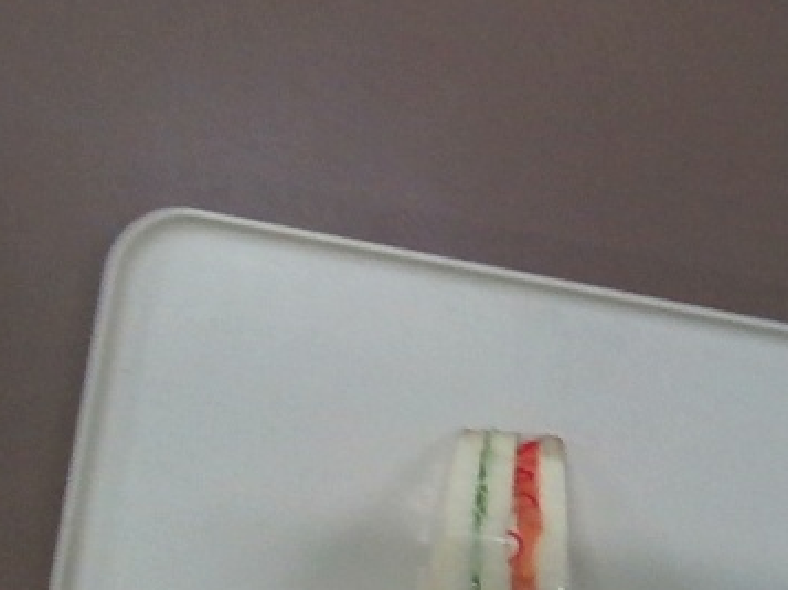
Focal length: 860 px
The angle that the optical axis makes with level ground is 85 deg.
